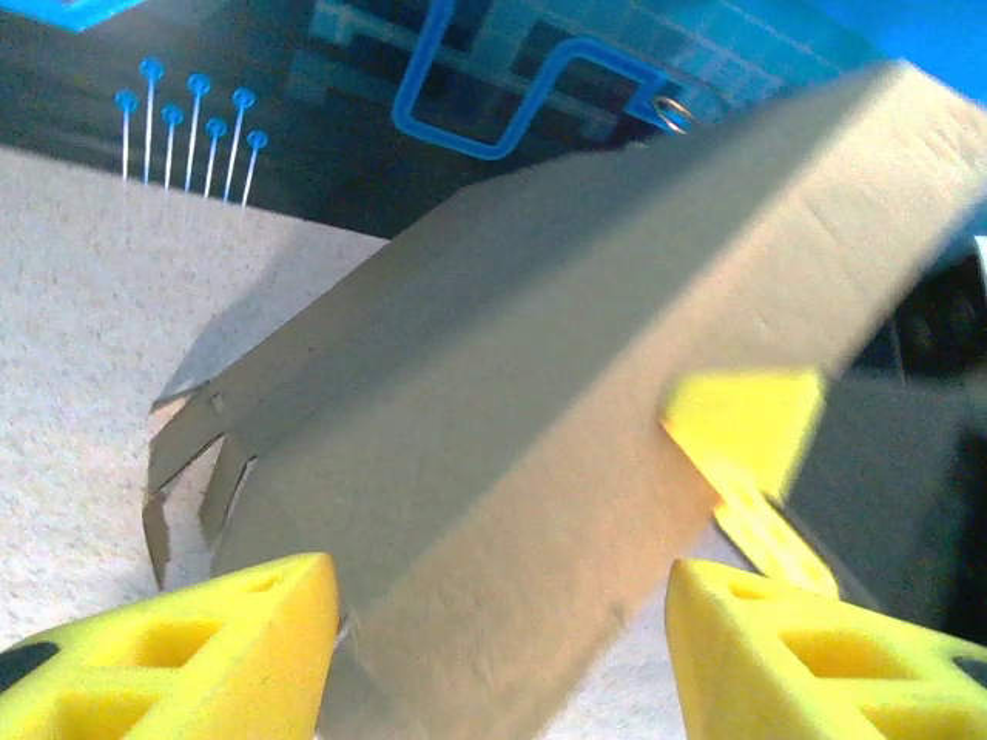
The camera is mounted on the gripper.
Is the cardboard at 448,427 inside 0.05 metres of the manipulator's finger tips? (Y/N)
N
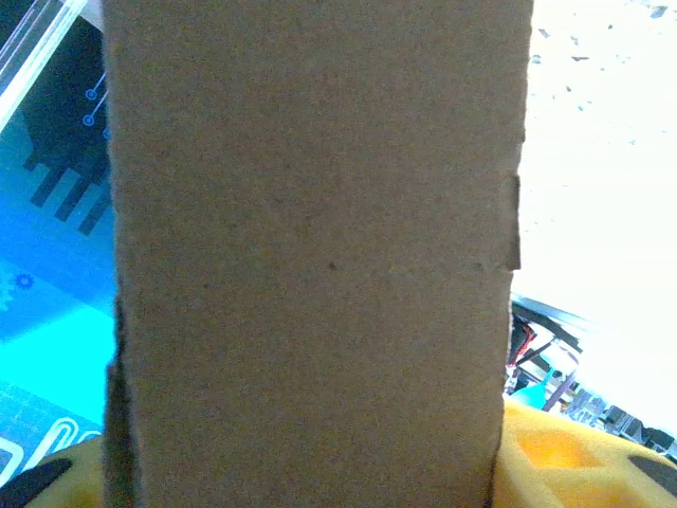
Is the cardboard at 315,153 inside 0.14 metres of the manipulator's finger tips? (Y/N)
Y
